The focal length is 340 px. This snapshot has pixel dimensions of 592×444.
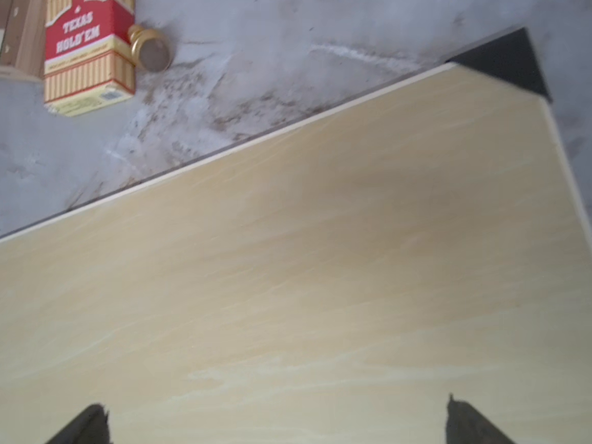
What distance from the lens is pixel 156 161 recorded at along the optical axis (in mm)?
226

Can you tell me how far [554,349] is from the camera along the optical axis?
15.0 cm

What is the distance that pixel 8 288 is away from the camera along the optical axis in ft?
0.846

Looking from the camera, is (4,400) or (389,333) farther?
(4,400)

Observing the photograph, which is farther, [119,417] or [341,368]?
[119,417]

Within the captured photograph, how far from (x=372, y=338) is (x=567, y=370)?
78 millimetres

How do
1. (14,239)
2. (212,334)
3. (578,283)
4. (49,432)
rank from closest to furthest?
(578,283), (212,334), (49,432), (14,239)

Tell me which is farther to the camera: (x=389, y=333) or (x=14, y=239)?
(x=14, y=239)

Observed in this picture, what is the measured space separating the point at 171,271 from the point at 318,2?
0.173m

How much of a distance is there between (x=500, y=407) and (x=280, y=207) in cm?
13.4

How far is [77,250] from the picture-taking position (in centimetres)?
23.8

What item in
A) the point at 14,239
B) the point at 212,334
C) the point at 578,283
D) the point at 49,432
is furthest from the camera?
the point at 14,239

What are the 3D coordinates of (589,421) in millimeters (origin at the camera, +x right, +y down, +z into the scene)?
(117, 75, 144)

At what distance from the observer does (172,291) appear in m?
0.209

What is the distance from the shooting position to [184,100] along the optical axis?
0.224 m

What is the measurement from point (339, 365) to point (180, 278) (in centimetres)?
10.5

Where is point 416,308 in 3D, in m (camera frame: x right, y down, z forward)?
(0.057, 0.039, 0.168)

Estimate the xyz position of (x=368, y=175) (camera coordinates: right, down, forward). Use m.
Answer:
(0.037, -0.022, 0.181)

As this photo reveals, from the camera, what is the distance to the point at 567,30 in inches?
6.35

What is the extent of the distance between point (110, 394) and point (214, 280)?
0.333ft

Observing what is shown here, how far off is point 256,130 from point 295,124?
24 mm

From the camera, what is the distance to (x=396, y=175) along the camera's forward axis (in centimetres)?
17.7

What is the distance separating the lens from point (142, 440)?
0.671 feet
